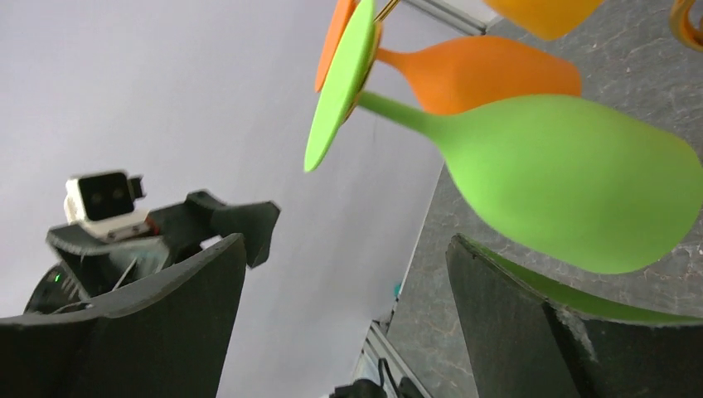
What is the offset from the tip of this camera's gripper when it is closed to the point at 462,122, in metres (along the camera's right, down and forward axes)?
(0.054, -0.053, 0.017)

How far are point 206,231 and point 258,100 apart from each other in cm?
46.4

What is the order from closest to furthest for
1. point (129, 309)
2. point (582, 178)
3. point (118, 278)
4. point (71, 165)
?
point (129, 309) < point (582, 178) < point (118, 278) < point (71, 165)

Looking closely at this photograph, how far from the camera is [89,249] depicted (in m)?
0.24

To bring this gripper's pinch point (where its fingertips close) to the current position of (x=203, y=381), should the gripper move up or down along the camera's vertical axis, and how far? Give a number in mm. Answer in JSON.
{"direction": "down", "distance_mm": 37}

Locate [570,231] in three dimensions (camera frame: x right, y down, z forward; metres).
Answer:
(0.100, 0.014, 0.162)

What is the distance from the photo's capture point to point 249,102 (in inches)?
28.80

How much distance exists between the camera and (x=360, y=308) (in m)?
0.83

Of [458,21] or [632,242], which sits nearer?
[632,242]

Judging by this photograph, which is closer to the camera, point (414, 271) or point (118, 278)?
point (118, 278)

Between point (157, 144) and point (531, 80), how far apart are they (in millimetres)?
665

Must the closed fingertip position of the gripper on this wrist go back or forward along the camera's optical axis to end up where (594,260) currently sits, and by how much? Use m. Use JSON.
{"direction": "forward", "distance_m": 0.024}

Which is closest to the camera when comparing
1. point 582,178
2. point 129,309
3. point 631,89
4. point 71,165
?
point 129,309

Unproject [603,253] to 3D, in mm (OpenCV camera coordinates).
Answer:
(119, 25, 167)

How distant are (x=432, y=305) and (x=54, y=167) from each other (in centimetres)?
73.3

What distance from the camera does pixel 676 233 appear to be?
15.7cm

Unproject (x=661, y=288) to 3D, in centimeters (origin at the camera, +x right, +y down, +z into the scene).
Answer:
(27.5, 7.8, 31.3)

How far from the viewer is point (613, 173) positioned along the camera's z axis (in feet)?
0.50

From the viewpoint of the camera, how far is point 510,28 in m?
0.69

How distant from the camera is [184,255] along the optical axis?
1.022ft

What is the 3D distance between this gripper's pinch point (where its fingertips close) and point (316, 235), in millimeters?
649

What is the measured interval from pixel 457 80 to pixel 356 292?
63.7cm

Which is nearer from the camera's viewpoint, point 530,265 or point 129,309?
point 129,309

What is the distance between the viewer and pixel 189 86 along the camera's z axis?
0.70 metres

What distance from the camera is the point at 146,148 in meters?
0.69

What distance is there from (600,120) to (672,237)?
0.199ft

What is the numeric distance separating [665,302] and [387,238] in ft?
1.83
